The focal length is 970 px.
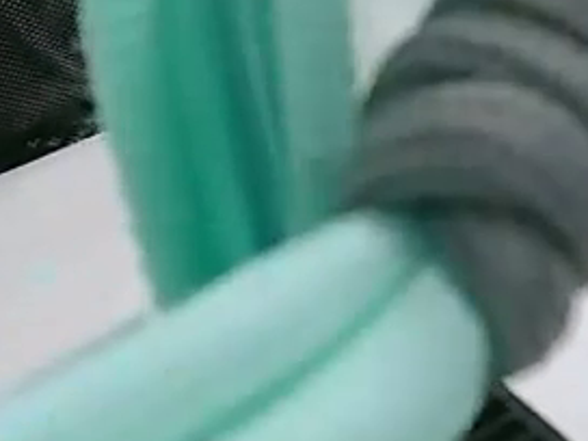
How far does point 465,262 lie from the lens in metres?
0.10

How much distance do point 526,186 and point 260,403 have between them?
3.5 cm

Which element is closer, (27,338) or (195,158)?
(195,158)

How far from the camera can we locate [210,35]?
0.13 metres

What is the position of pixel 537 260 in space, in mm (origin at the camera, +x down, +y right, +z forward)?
(4, 25, 102)

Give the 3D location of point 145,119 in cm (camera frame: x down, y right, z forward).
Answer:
(-1.3, -1.9, 12.6)

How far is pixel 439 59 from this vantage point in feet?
0.35

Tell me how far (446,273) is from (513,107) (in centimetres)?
1.9

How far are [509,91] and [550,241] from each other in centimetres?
1.7

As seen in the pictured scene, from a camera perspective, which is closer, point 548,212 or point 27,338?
point 548,212

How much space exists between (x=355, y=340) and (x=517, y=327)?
0.060 feet

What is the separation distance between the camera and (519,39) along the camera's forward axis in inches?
4.15

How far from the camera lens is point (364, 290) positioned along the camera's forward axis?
9.9 cm

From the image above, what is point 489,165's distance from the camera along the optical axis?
0.10 m

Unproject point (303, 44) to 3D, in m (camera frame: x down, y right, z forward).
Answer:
(-0.023, 0.001, 0.125)

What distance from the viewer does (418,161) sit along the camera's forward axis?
0.10 m

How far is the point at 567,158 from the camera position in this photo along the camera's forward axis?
0.333 ft

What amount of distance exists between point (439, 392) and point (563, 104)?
3.3 centimetres

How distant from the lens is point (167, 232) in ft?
0.43
